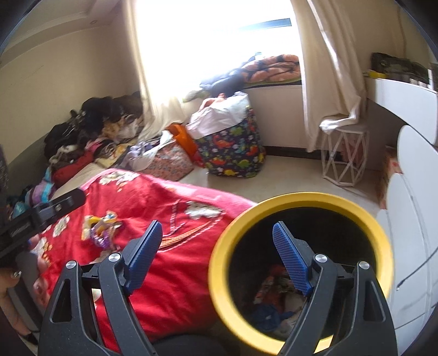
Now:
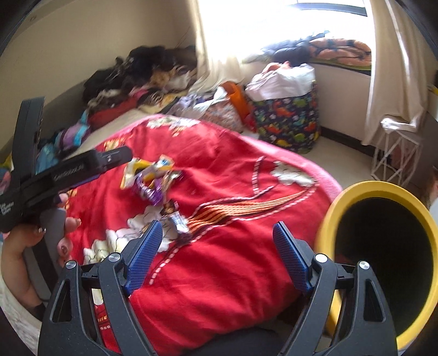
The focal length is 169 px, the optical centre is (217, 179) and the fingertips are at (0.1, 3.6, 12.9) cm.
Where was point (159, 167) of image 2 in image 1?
[107, 220]
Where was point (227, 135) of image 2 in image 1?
[153, 186]
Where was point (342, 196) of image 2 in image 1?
[237, 220]
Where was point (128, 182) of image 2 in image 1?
[86, 235]
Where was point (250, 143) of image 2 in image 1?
[172, 189]
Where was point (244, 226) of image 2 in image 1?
[159, 256]
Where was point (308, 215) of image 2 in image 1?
[213, 240]
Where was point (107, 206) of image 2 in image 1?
[75, 255]
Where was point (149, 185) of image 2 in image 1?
[100, 235]
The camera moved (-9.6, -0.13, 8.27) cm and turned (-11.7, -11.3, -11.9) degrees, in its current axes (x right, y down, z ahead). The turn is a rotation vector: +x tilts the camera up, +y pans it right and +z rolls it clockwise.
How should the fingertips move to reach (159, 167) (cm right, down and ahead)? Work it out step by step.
In image 1: (107, 220)
Lens distortion: too large to triangulate
Estimated depth ~ 31.3 cm
Right of the camera ~ -11.3 cm
Down from the camera ~ -2.5 cm
From the fingertips = (right, down, depth) - fingertips = (-11.3, -2.5, 31.3) - (0.1, 3.6, 12.9) = (-11.4, -6.1, 18.4) cm
Is that point where the fingertips would close? no
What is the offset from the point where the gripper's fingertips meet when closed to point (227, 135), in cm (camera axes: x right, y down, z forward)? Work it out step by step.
In image 1: (153, 186)
Lens distortion: too large to triangulate
Estimated depth ~ 35.7 cm
Right of the camera ~ 2.0 cm
Down from the camera ~ -9.6 cm
From the fingertips = (right, down, depth) - fingertips = (2.0, -9.6, 35.7) - (0.1, 3.6, 12.9) = (1.9, -13.2, 22.8) cm
Is that point where the fingertips would close? no
